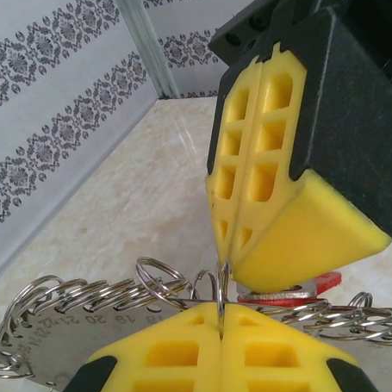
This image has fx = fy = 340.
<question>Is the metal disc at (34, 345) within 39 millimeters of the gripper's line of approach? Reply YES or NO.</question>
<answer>NO.</answer>
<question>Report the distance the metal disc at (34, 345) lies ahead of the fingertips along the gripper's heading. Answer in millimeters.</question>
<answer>11</answer>
